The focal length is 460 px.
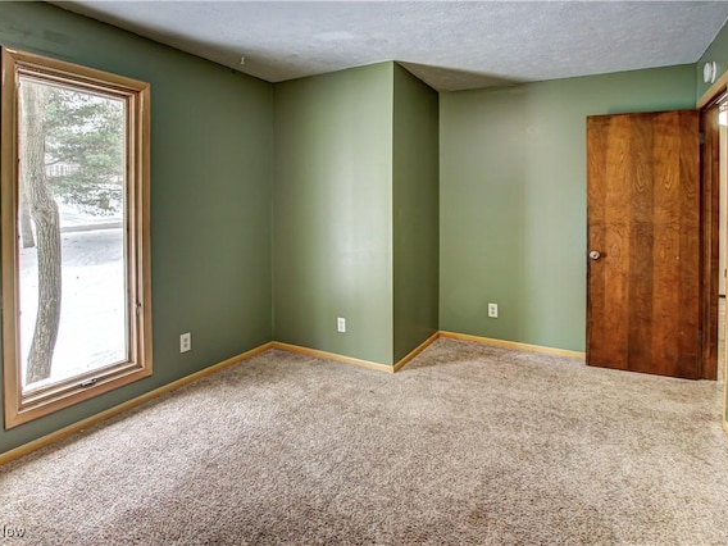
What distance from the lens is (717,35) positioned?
9.25 feet

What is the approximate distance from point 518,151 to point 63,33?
11.0ft

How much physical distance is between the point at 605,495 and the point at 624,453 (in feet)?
1.48

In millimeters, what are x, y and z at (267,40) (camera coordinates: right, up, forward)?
(-620, 1492, 2977)

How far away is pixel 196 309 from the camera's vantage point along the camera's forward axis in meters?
3.41

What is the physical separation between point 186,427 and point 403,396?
4.45 ft

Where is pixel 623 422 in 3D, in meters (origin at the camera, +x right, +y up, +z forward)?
(1.51, -0.87, 2.71)

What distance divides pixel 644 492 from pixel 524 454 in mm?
523

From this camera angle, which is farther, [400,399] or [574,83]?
[574,83]

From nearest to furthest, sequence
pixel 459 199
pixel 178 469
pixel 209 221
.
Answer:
1. pixel 178 469
2. pixel 209 221
3. pixel 459 199

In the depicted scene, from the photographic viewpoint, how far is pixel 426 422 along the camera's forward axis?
2.72 meters

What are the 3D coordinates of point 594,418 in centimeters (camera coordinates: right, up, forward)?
(137, -86, 276)

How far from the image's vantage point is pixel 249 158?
382 cm

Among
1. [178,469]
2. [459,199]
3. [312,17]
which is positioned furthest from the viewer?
[459,199]

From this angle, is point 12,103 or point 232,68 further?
point 232,68

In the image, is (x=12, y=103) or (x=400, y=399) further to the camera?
(x=400, y=399)

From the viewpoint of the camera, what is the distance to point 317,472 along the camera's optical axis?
2195mm

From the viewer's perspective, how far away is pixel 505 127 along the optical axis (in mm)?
4082

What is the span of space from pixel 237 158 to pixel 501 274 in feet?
8.20

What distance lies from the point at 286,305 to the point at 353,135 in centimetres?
157

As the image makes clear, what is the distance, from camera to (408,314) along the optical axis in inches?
151

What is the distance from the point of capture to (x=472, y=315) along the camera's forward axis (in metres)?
4.37

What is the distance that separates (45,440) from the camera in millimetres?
2457
